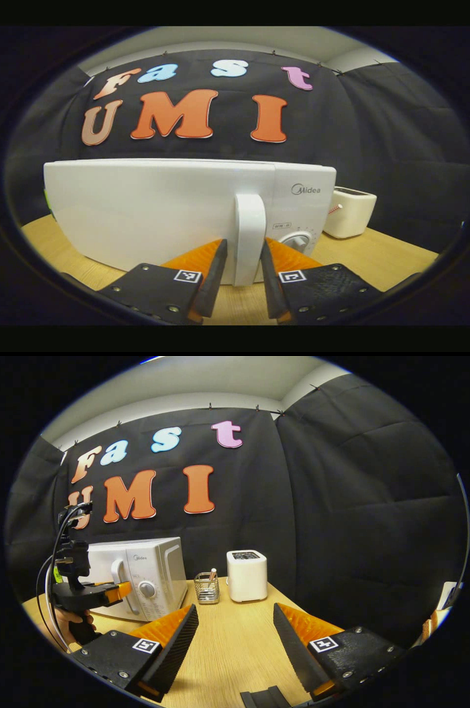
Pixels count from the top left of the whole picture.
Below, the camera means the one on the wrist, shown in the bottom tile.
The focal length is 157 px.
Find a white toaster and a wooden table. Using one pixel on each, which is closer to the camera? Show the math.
White toaster: at (246, 575), depth ~ 44.0 cm
Wooden table: at (233, 650), depth ~ 23.6 cm
Comparison: 23.6 < 44.0
Closer to the camera: wooden table
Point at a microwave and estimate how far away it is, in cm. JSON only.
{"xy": [155, 572], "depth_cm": 30.8}
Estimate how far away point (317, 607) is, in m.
0.66
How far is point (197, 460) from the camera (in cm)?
73.9
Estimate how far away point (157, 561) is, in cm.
31.4
